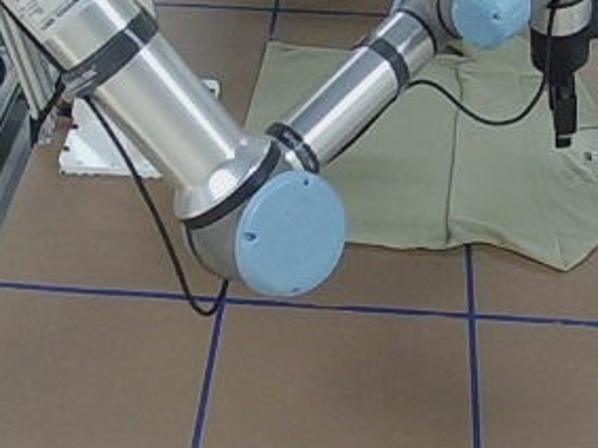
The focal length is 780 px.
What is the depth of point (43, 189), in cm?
139.0
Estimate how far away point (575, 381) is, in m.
1.167
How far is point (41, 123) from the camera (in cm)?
143.4
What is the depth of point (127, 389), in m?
1.156
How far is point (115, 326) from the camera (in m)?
1.220
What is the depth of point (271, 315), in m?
1.232
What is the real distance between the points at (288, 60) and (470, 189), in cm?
49.8
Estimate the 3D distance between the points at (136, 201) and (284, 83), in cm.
40.9
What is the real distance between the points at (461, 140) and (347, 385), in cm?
56.8
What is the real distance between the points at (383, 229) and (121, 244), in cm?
44.6
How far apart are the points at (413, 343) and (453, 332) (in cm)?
6.8
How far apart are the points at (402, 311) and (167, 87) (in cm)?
66.1
